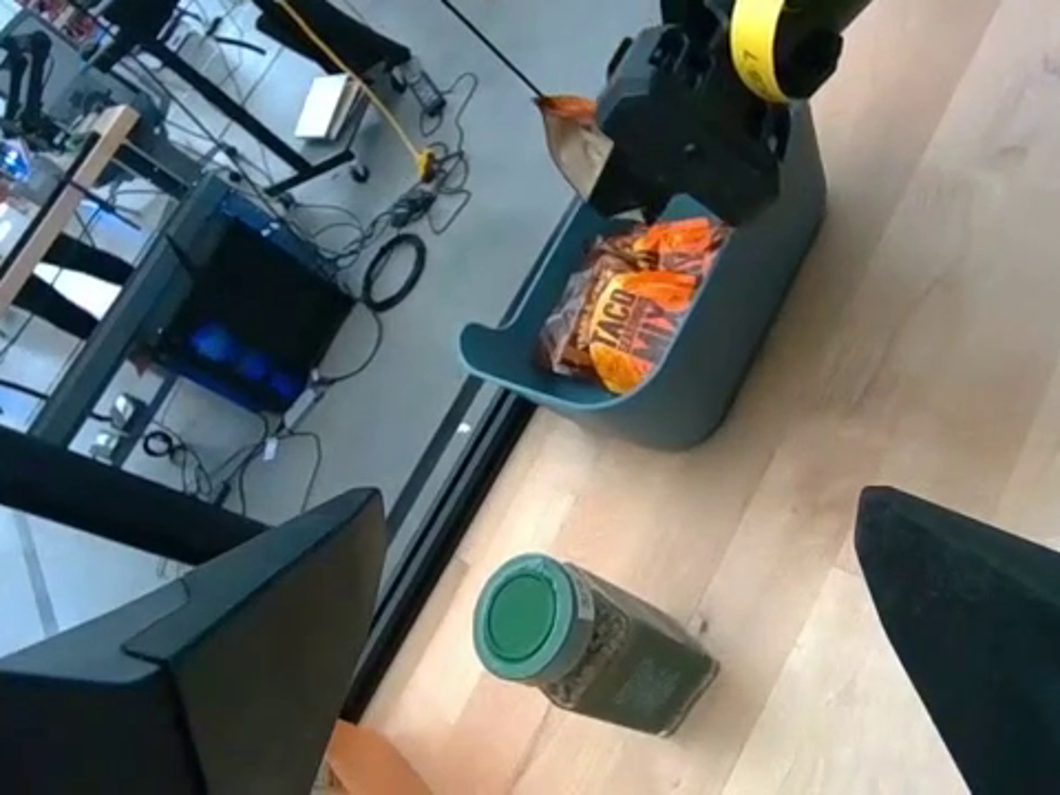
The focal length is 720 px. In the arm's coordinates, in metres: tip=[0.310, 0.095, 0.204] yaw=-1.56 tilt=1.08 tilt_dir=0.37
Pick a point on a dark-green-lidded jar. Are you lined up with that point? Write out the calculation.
Dark-green-lidded jar: pixel (575, 639)
Going straight down, the gripper lands at: (908, 750)
Offset right in the picture ≈ -0.081 m
Offset up in the picture ≈ 0.029 m
Picture right, in the arm's axes = (cos(yaw), sin(yaw)) = (cos(-1.56), sin(-1.56)) = (0.011, -1.000)
Picture up, in the arm's axes = (-sin(yaw), cos(yaw)) = (1.000, 0.011)
Move = offset right × picture right + offset up × picture up = -0.081 × (0.011, -1.000) + 0.029 × (1.000, 0.011) = (0.028, 0.081) m
Target = tip + move = (0.310, 0.095) + (0.028, 0.081) = (0.338, 0.176) m
Distance to move = √(0.028² + 0.081²) = 0.086 m
Lined up (within 0.02 m)? 0.086 ≥ 0.02, so no
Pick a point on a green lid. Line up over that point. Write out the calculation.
Green lid: pixel (531, 628)
Going straight down, the gripper lands at: (908, 750)
Offset right in the picture ≈ -0.095 m
Offset up in the picture ≈ 0.033 m
Picture right, in the arm's axes = (cos(yaw), sin(yaw)) = (cos(-1.56), sin(-1.56)) = (0.011, -1.000)
Picture up, in the arm's axes = (-sin(yaw), cos(yaw)) = (1.000, 0.011)
Move = offset right × picture right + offset up × picture up = -0.095 × (0.011, -1.000) + 0.033 × (1.000, 0.011) = (0.032, 0.095) m
Target = tip + move = (0.310, 0.095) + (0.032, 0.095) = (0.342, 0.190) m
Distance to move = √(0.032² + 0.095²) = 0.100 m
Lined up to begin with (within 0.02 m)? 0.100 ≥ 0.02, so no
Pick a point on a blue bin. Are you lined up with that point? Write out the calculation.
Blue bin: pixel (668, 411)
Going straight down, the gripper lands at: (908, 750)
Offset right in the picture ≈ -0.057 m
Offset up in the picture ≈ 0.142 m
Picture right, in the arm's axes = (cos(yaw), sin(yaw)) = (cos(-1.56), sin(-1.56)) = (0.011, -1.000)
Picture up, in the arm's axes = (-sin(yaw), cos(yaw)) = (1.000, 0.011)
Move = offset right × picture right + offset up × picture up = -0.057 × (0.011, -1.000) + 0.142 × (1.000, 0.011) = (0.141, 0.059) m
Target = tip + move = (0.310, 0.095) + (0.141, 0.059) = (0.451, 0.154) m
Distance to move = √(0.141² + 0.059²) = 0.153 m
Lined up (within 0.02 m)? 0.153 ≥ 0.02, so no
